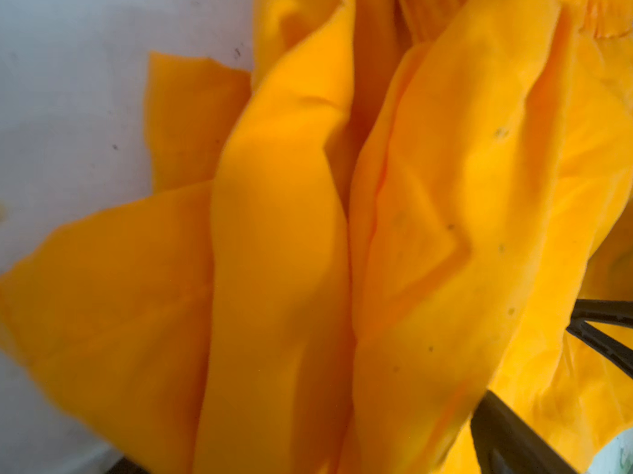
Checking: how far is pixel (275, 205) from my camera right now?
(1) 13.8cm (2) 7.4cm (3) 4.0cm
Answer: (2) 7.4cm
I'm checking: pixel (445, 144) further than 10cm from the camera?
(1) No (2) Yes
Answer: (1) No
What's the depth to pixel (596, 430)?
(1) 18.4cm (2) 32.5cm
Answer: (1) 18.4cm
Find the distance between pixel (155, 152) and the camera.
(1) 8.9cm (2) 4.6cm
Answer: (1) 8.9cm
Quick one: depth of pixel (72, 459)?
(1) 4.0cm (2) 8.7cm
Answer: (2) 8.7cm
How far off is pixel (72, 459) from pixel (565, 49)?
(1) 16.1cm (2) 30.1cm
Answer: (1) 16.1cm
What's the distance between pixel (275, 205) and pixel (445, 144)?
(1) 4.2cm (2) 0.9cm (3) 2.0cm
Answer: (1) 4.2cm
